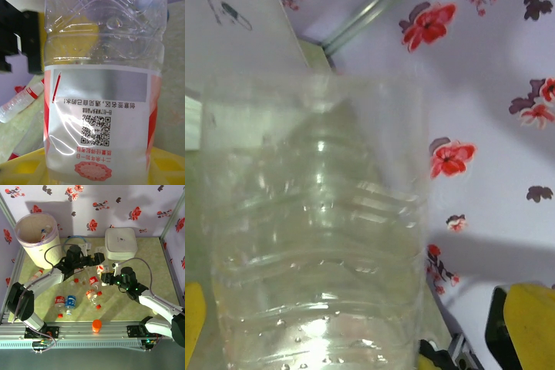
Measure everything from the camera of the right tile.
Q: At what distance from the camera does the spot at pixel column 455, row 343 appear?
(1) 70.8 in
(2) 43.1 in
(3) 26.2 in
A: (3) 26.2 in
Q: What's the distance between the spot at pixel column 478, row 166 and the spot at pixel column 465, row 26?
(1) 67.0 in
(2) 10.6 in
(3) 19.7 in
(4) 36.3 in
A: (2) 10.6 in
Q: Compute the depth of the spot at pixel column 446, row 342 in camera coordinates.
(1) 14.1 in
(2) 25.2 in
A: (2) 25.2 in
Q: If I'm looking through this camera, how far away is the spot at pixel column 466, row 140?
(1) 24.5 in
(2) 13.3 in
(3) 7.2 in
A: (1) 24.5 in
